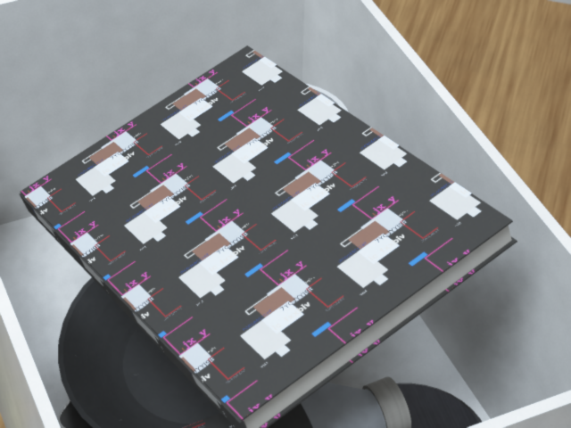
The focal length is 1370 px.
<question>Measure the straight-line distance from the surface at (566, 358) to the surface at (15, 271). In millimeters, please.</question>
<answer>360 millimeters</answer>
<question>I need to know which is nearer the camera, the surface at (455, 350) or the surface at (6, 309).</question>
<answer>the surface at (6, 309)</answer>
<question>Estimate depth: the book at (263, 234). In millimeters, please.</question>
<answer>657 millimeters</answer>
